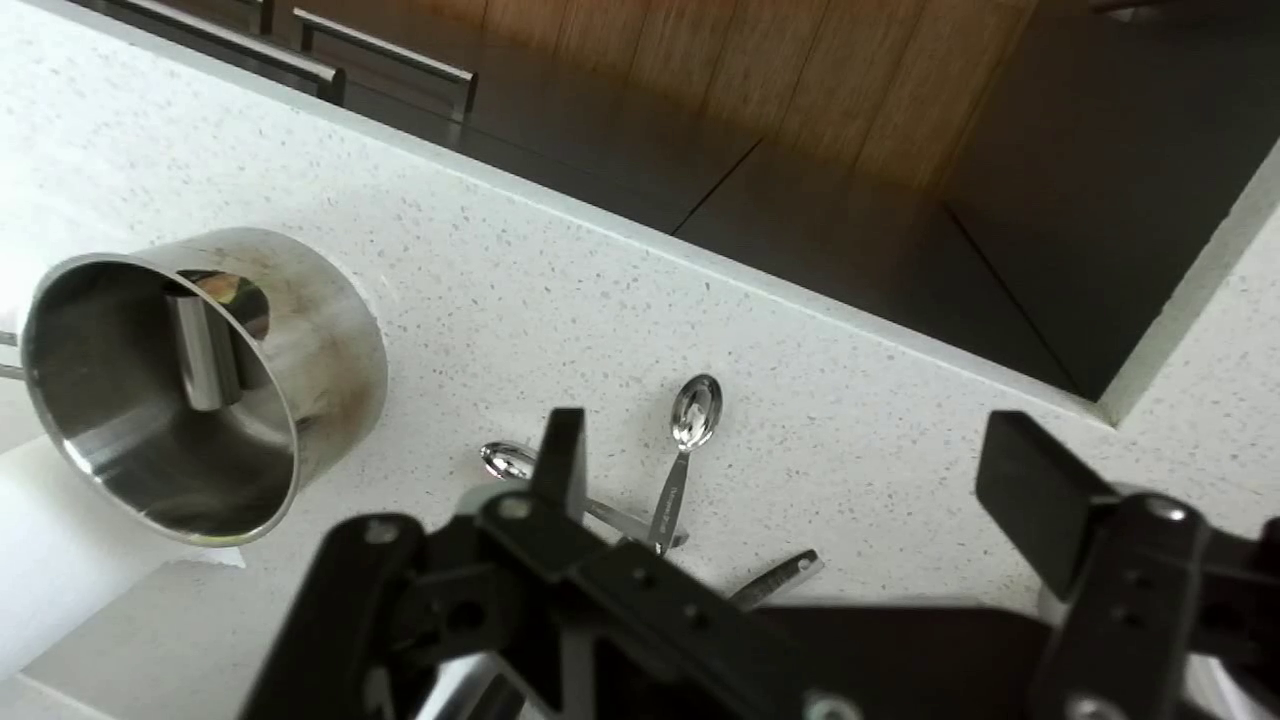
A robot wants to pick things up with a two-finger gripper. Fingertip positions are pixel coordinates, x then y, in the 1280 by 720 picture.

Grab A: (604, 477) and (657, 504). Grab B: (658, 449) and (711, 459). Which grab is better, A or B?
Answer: B

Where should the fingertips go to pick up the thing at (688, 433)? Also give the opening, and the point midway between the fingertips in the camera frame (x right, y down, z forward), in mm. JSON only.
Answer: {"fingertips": [[660, 447], [710, 466]], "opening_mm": 32, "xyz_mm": [23, 56, 438]}

